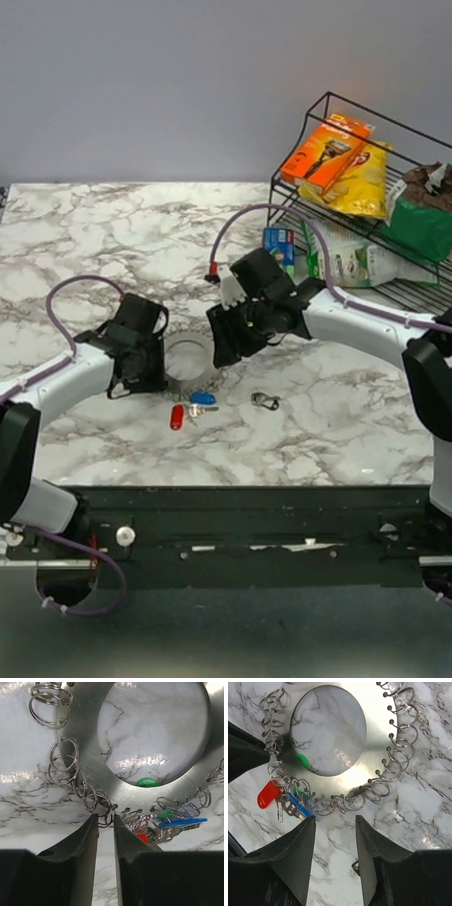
Left of the end effector or right of it, where's the loose key @ 354,867?
=> Going by the photo, right.
How far away from the viewer does the loose key @ 354,867 sit?
=> Approximately 221mm.
